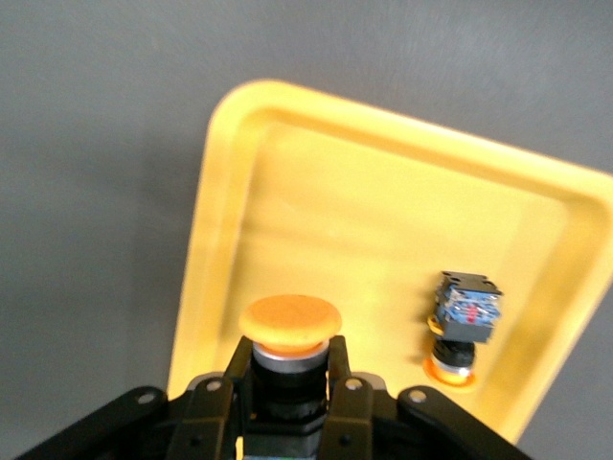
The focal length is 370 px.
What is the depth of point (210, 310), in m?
0.268
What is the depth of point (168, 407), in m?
0.113
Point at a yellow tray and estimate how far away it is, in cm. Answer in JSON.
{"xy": [343, 201], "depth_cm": 25.5}
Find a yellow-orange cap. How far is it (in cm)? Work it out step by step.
Position in the image: (288, 325)
Opposite edges: (238, 325), (340, 325)
Size in the image = 340 - 238 = 102 px
Physical size ≈ 3.9 cm
Distance = focal length · physical size / size in the image = 370 · 3.9 / 102 = 14.1 cm
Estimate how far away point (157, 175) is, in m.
0.259
